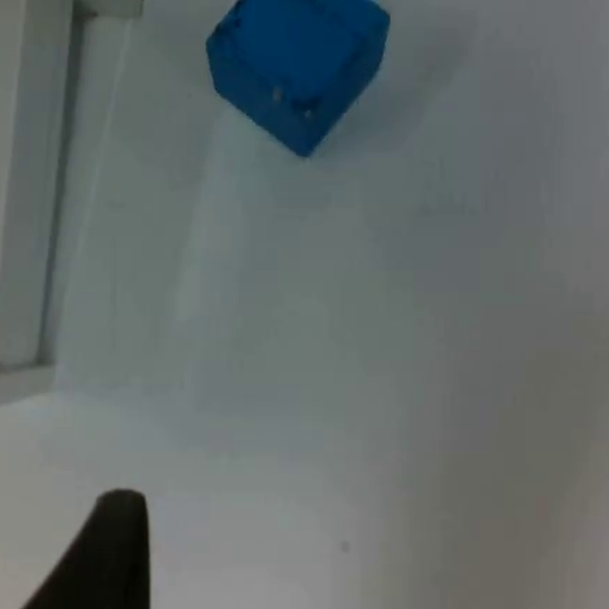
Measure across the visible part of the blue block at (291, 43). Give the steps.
Physical size ≈ 6.2 cm
Opposite edges: (236, 1), (358, 95)
Size in pixels = sqrt((358 - 236)^2 + (95 - 1)^2) = 154 px
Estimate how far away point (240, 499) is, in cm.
33.6
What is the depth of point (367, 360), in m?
0.34
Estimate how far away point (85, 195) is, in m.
0.36
